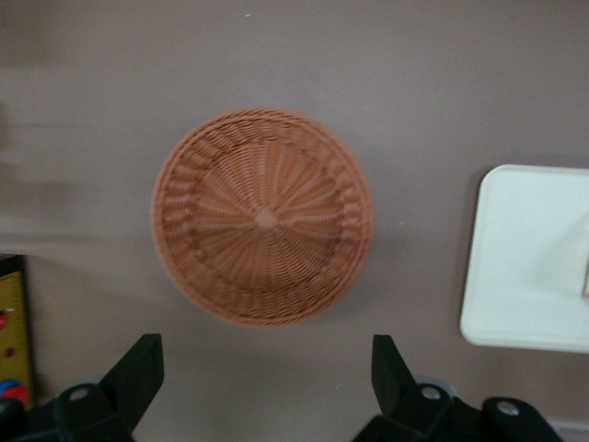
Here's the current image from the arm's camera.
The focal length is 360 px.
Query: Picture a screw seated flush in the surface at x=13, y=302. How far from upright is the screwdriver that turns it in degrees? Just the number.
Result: 88
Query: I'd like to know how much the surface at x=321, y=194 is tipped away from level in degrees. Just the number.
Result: 7
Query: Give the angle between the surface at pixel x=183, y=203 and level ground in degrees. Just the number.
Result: 53
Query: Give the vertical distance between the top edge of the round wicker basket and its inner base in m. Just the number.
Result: 0.047
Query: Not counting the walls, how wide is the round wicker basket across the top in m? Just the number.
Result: 0.273
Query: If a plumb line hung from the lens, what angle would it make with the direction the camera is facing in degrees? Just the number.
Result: 9
